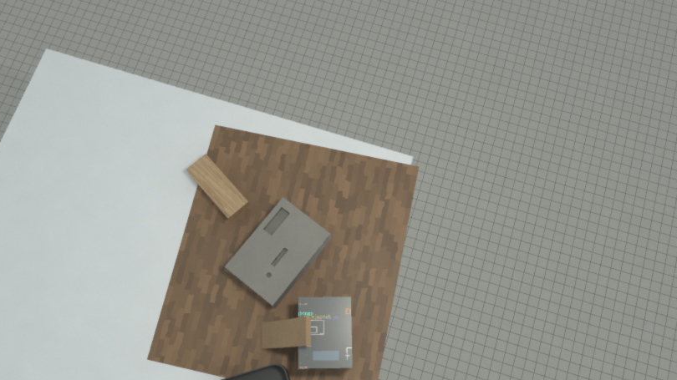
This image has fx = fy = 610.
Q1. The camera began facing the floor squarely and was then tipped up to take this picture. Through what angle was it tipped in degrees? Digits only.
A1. 16

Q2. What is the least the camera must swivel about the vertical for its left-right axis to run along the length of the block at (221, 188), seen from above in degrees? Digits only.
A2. 48

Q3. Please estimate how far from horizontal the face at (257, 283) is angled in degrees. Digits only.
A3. 0

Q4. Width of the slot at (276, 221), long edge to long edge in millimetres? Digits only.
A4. 19

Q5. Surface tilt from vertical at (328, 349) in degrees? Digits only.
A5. 90

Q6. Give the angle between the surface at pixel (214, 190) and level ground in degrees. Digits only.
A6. 0

